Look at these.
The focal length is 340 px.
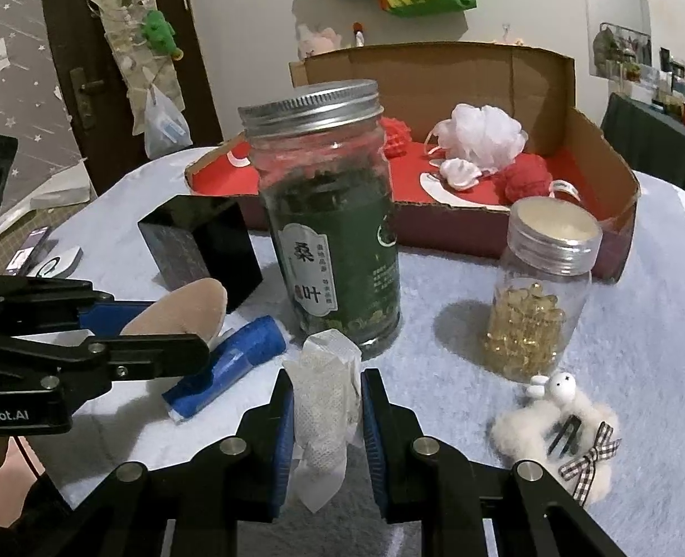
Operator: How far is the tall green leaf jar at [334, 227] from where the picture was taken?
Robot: 12.9 cm
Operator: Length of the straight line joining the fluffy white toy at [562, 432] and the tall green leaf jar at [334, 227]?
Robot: 12.6 cm
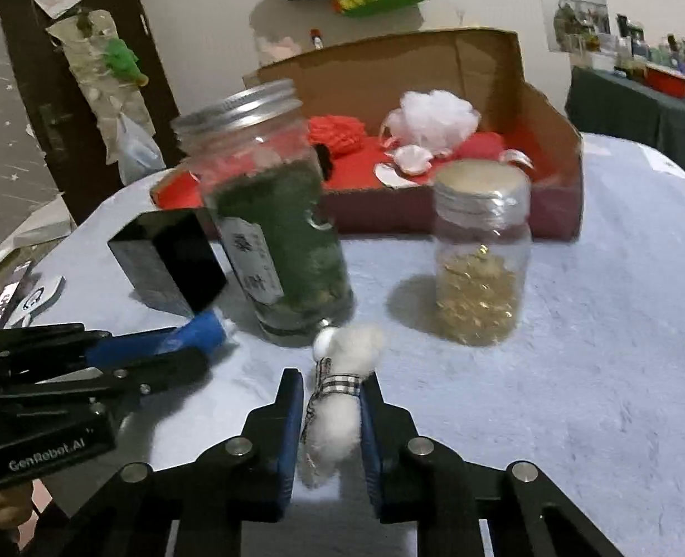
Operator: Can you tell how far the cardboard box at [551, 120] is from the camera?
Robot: 21.2 cm
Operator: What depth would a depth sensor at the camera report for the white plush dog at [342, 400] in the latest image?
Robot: 10.9 cm
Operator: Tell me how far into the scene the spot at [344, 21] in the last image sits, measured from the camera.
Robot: 108.4 cm
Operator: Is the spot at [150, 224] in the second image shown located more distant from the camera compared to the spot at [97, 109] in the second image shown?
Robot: no
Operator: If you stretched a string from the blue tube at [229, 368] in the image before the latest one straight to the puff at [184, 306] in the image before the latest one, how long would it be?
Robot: 4.0 cm
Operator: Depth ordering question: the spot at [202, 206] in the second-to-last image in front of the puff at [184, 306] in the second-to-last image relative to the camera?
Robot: no
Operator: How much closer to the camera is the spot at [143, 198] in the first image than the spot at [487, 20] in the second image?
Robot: 48.6 cm
